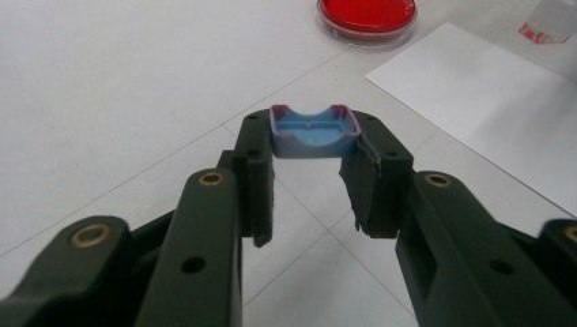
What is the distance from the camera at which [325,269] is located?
0.14 m

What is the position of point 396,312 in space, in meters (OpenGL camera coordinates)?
(0.046, -0.063, -0.125)

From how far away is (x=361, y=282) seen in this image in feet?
0.43

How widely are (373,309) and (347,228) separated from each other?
3.7cm

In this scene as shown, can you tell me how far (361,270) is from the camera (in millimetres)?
135

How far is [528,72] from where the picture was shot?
21.1 cm

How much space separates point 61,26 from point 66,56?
44 mm

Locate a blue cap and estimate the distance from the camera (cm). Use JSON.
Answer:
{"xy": [313, 130], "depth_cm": 8.4}

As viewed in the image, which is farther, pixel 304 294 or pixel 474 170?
pixel 474 170

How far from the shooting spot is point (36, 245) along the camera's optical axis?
5.52 inches

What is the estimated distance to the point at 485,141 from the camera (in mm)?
177

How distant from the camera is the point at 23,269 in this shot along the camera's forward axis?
0.437 ft

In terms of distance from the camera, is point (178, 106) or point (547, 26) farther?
point (178, 106)

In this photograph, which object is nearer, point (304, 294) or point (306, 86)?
point (304, 294)

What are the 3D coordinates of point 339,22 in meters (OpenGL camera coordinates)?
(0.039, 0.107, -0.224)

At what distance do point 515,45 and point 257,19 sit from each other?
0.21 metres

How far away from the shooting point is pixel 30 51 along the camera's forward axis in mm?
223

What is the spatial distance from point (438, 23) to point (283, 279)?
0.24m
